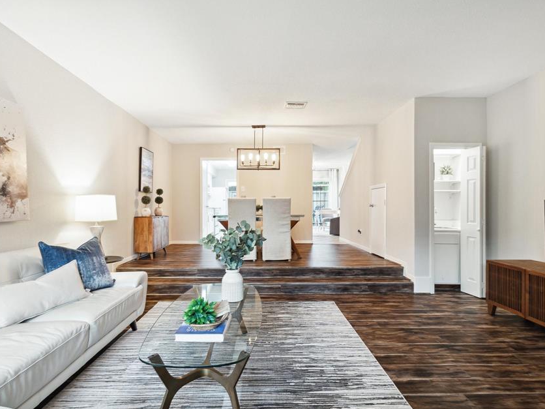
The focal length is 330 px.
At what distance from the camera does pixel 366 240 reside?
6.84 meters

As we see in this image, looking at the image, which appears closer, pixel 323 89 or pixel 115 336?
pixel 115 336

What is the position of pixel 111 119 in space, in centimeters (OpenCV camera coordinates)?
(-234, -123, 466)

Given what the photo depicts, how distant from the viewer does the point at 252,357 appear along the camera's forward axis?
8.37ft

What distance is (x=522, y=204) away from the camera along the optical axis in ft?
13.1

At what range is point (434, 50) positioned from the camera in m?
3.22

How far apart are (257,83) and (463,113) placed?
2.95 m

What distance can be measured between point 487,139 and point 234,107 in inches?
143

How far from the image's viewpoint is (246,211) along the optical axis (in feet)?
17.6

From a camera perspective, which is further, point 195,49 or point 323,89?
point 323,89

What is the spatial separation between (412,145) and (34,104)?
4530 millimetres

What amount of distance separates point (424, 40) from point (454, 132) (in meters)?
2.08

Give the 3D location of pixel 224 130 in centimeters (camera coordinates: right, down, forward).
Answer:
(-97, -148, 654)

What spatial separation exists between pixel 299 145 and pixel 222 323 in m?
6.50

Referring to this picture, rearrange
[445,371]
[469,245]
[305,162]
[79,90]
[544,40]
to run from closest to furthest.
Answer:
[445,371]
[544,40]
[79,90]
[469,245]
[305,162]

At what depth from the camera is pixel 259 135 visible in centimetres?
705

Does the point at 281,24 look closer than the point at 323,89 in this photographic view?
Yes

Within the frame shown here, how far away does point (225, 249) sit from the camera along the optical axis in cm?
261

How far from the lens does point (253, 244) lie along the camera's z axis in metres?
2.72

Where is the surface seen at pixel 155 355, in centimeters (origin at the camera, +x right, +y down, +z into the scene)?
(-61, 78, 166)

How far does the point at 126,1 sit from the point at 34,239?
2286 mm

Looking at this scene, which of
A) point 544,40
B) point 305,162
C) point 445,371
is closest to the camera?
point 445,371

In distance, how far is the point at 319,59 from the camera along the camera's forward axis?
11.1 ft
